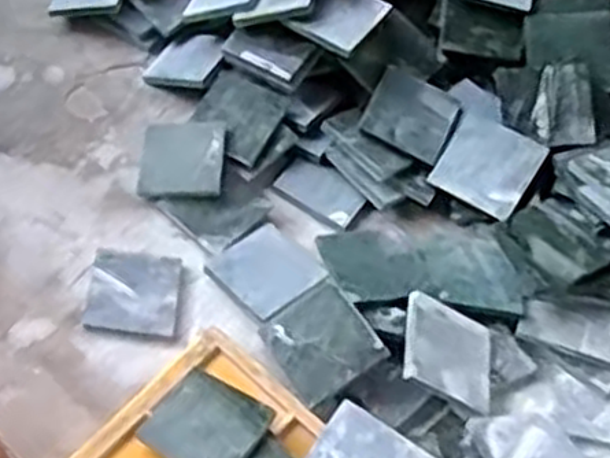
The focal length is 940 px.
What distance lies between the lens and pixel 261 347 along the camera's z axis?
0.510 m

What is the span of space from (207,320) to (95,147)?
0.128 meters

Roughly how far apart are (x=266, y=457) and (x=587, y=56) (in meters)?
0.299

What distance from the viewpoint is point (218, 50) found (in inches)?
22.93

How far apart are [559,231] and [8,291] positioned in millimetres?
299

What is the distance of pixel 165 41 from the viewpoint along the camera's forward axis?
1.962ft

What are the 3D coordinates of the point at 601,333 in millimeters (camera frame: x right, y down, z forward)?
(146, 51, 530)

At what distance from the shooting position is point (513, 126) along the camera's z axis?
57.1 centimetres

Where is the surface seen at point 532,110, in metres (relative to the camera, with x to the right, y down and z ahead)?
(0.126, -0.069, 0.569)

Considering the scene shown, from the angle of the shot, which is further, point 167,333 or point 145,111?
point 145,111

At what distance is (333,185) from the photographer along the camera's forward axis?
1.868 ft

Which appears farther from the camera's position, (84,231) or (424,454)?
(84,231)

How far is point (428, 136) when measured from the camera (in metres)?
0.572

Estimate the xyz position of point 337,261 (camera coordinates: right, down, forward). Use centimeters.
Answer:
(1.6, 1.7, 52.8)

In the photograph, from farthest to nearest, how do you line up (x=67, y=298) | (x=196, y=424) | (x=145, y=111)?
1. (x=145, y=111)
2. (x=67, y=298)
3. (x=196, y=424)

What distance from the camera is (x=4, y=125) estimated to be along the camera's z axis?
0.551 m

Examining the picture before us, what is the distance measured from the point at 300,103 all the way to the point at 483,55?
0.370 feet

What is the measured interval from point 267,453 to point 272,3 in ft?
0.862

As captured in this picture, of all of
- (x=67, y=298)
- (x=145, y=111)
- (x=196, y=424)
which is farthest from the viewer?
(x=145, y=111)

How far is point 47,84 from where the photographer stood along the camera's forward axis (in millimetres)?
574

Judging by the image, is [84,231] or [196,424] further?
[84,231]

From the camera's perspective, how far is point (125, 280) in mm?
514

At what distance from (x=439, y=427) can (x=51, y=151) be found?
0.857ft
